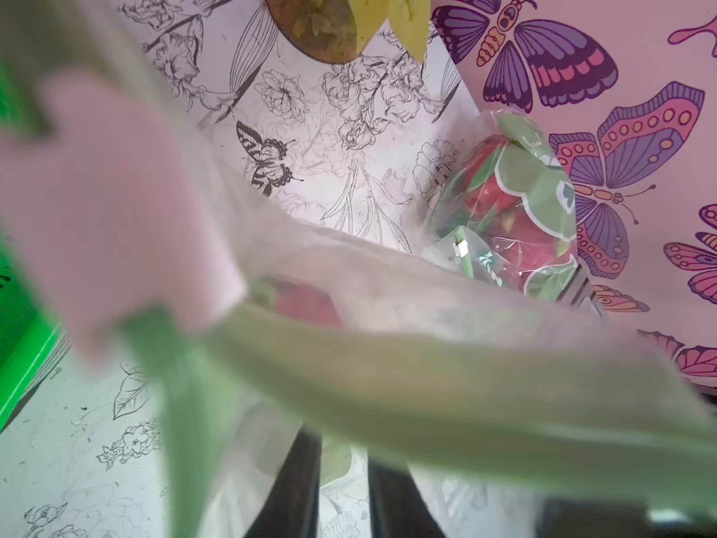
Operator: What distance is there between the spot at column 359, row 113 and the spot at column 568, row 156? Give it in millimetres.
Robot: Just about 341 mm.
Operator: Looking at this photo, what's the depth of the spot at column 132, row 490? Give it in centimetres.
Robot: The depth is 25.6 cm.
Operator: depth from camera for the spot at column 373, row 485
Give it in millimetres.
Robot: Close to 73 mm.
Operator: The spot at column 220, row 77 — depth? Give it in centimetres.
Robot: Its depth is about 31.8 cm.
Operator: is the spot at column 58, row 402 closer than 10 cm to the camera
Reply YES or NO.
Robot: NO
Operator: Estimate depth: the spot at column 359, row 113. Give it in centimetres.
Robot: That's 39.6 cm.
